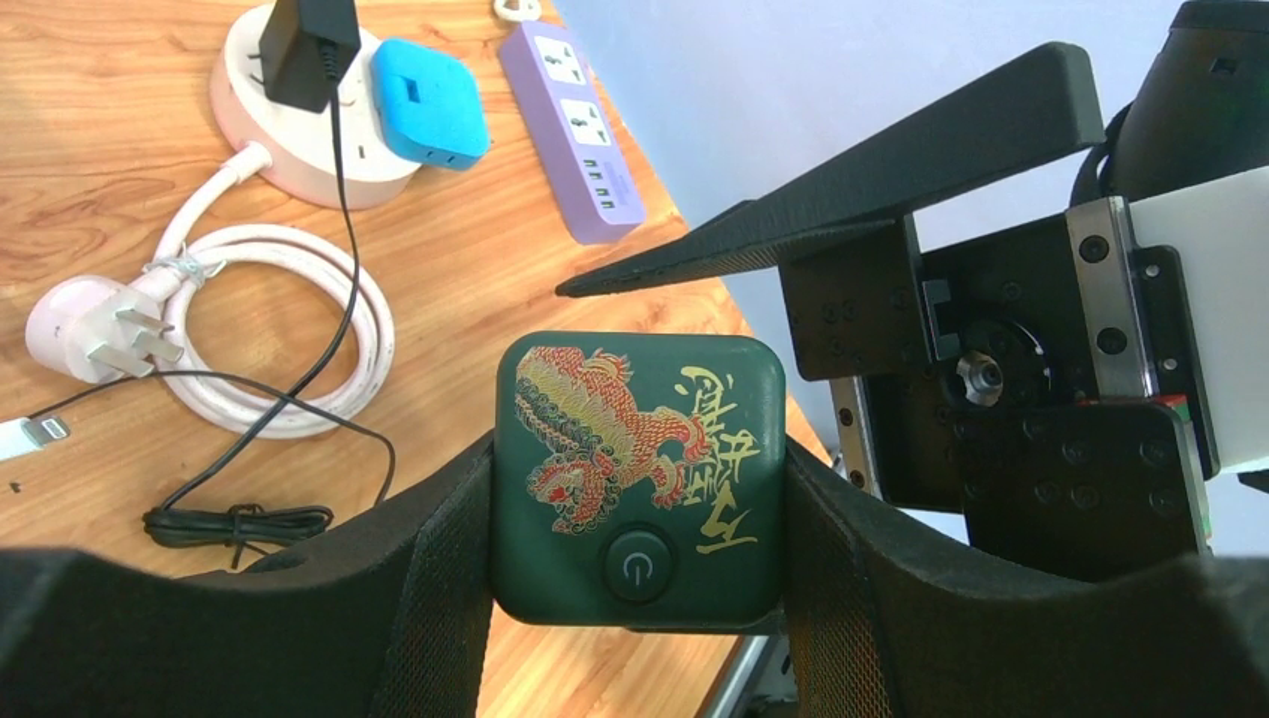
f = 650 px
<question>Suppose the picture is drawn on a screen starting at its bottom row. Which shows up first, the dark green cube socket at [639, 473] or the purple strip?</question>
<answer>the dark green cube socket</answer>
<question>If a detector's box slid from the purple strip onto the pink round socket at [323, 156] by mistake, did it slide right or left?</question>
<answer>left</answer>
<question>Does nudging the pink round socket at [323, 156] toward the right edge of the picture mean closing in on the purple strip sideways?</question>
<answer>yes</answer>
